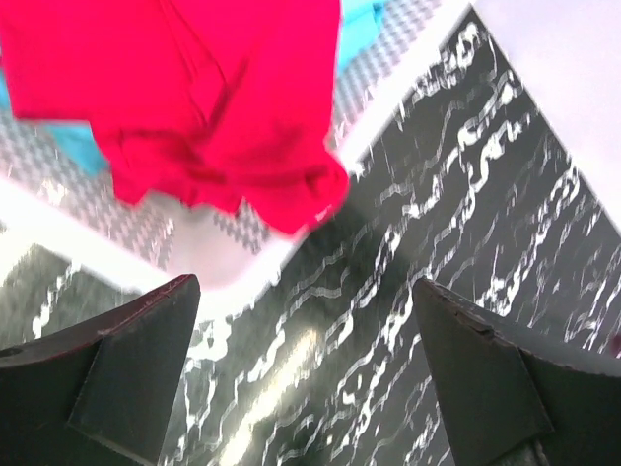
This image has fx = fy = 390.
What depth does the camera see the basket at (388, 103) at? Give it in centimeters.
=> about 24.5 centimeters
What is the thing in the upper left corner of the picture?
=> It's a white basket with bright red and blue cloth in it.
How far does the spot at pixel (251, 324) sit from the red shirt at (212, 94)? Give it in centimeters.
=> about 21.1 centimeters
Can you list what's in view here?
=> Red cloth, blue cloth, white basket, black marbled surface, gripper fingers
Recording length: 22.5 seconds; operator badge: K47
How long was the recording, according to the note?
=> The recording was 22.5 seconds long.
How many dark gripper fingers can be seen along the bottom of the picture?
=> There are two dark gripper fingers.
